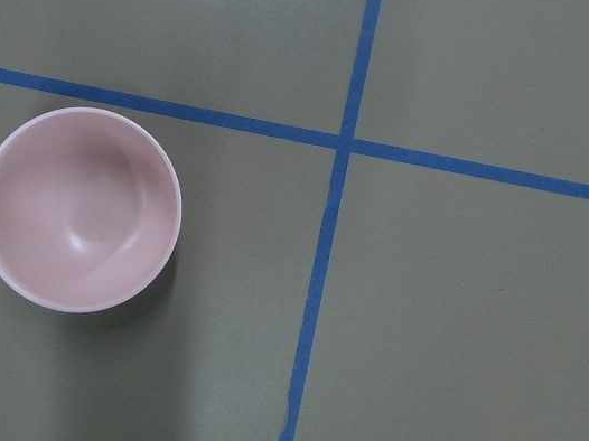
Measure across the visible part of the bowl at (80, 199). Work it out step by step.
Real span ≈ 12.3 cm
Edge pixels: (78, 108), (78, 311)
Span in pixels = 311 − 108 = 203 px
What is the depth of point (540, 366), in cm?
36.6
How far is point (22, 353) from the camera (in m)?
0.369
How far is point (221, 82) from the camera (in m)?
0.372
